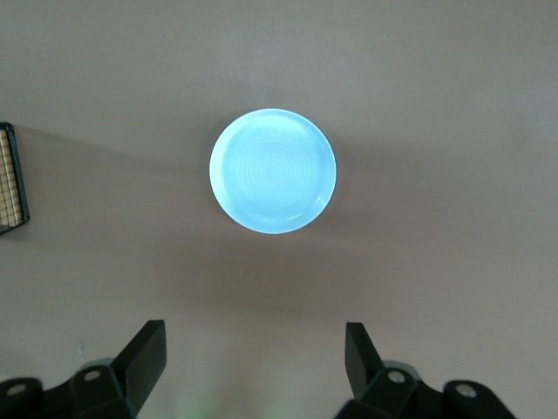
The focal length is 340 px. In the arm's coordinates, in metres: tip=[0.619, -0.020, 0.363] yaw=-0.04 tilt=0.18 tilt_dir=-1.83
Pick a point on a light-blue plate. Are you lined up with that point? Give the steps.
Light-blue plate: at (272, 165)
Where the gripper would land: (280, 181)
Offset right in the picture ≈ -0.011 m
Offset up in the picture ≈ 0.024 m
Picture right, in the arm's axes = (cos(yaw), sin(yaw)) = (cos(-0.04), sin(-0.04)) = (0.999, -0.040)
Picture up, in the arm's axes = (-sin(yaw), cos(yaw)) = (0.040, 0.999)
Move = offset right × picture right + offset up × picture up = -0.011 × (0.999, -0.040) + 0.024 × (0.040, 0.999) = (-0.010, 0.024) m
Goal = tip + move = (0.619, -0.020) + (-0.010, 0.024) = (0.609, 0.004) m
Distance to move = √((-0.010)² + 0.024²) = 0.026 m
Lined up (within 0.02 m)? 0.026 ≥ 0.02, so no
